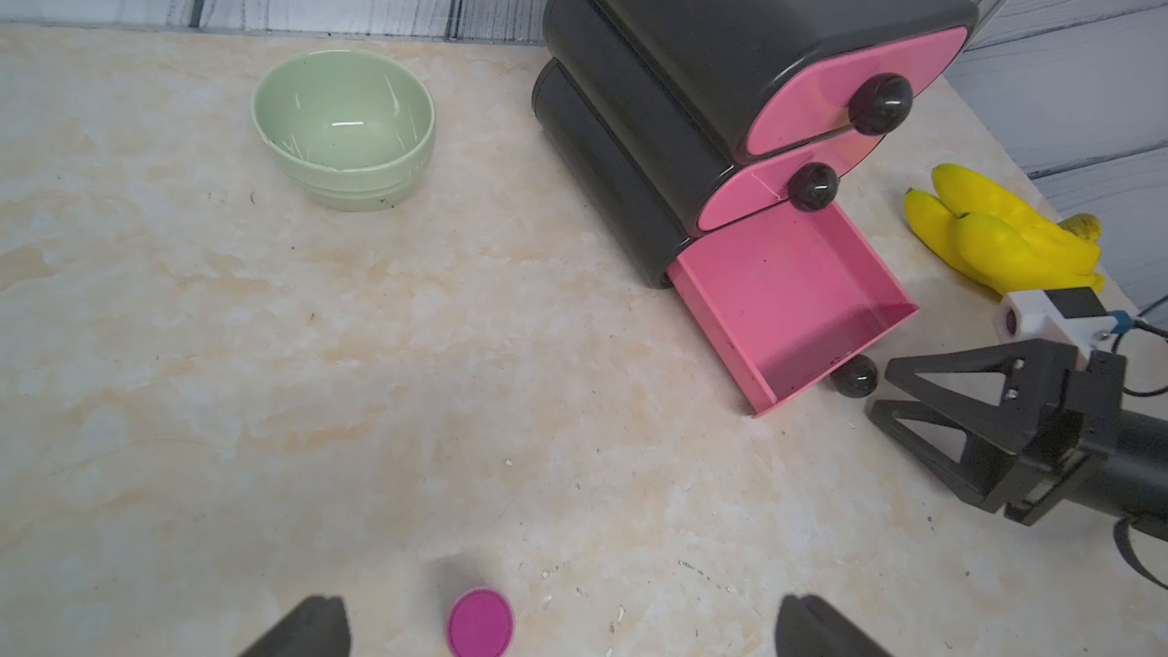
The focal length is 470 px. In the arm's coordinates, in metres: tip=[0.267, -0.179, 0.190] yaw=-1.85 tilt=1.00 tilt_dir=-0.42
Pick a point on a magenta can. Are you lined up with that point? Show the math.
Magenta can: at (480, 628)
Spot straight below the gripper: (480, 616)
Error right in the picture ≈ -0.001 m
Error up in the picture ≈ -0.004 m
Picture right, in the arm's axes = (cos(yaw), sin(yaw)) = (cos(-1.85), sin(-1.85)) = (-0.276, -0.961)
Picture up, in the arm's axes = (-sin(yaw), cos(yaw)) = (0.961, -0.276)
Move = error right × picture right + error up × picture up = -0.001 × (-0.276, -0.961) + (-0.004) × (0.961, -0.276) = (-0.004, 0.002) m
Target = tip + move = (0.267, -0.179) + (-0.004, 0.002) = (0.263, -0.177) m
Distance to move = √((-0.004)² + 0.002²) = 0.004 m
Lined up (within 0.02 m)? 0.004 < 0.02, so yes
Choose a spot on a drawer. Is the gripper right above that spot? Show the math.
Drawer: at (696, 47)
Spot straight below the gripper: (480, 616)
Error right in the picture ≈ 0.086 m
Error up in the picture ≈ 0.244 m
Picture right, in the arm's axes = (cos(yaw), sin(yaw)) = (cos(-1.85), sin(-1.85)) = (-0.276, -0.961)
Picture up, in the arm's axes = (-sin(yaw), cos(yaw)) = (0.961, -0.276)
Move = error right × picture right + error up × picture up = 0.086 × (-0.276, -0.961) + 0.244 × (0.961, -0.276) = (0.211, -0.150) m
Target = tip + move = (0.267, -0.179) + (0.211, -0.150) = (0.478, -0.329) m
Distance to move = √(0.211² + (-0.150)²) = 0.259 m
Lined up (within 0.02 m)? 0.259 ≥ 0.02, so no
